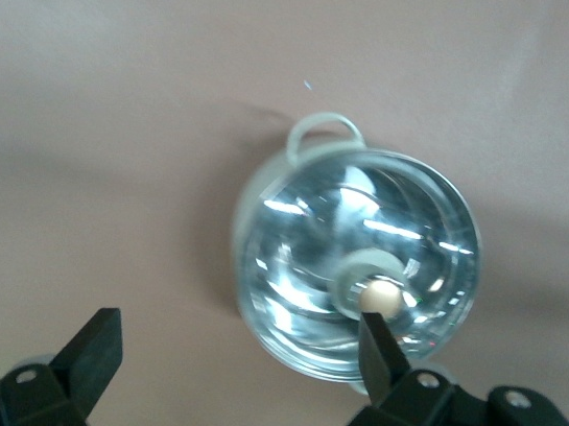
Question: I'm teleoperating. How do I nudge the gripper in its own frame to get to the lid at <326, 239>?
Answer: right by 83 mm; down by 40 mm; forward by 332 mm

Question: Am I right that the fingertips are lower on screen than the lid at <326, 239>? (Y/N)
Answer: Y

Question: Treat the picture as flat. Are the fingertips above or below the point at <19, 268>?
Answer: below

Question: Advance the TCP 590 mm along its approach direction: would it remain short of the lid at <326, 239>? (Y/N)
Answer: N

